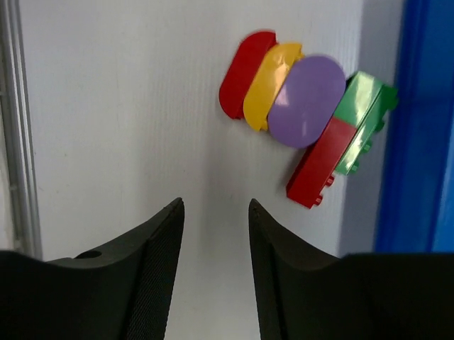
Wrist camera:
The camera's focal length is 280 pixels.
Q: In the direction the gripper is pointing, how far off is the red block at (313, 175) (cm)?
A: 3.9
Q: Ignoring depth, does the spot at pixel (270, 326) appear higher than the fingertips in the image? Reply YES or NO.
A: NO
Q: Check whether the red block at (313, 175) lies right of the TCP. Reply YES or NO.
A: YES
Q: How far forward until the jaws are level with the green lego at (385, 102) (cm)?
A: 6.6
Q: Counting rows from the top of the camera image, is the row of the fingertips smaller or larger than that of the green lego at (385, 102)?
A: larger
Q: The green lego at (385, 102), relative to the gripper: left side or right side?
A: right
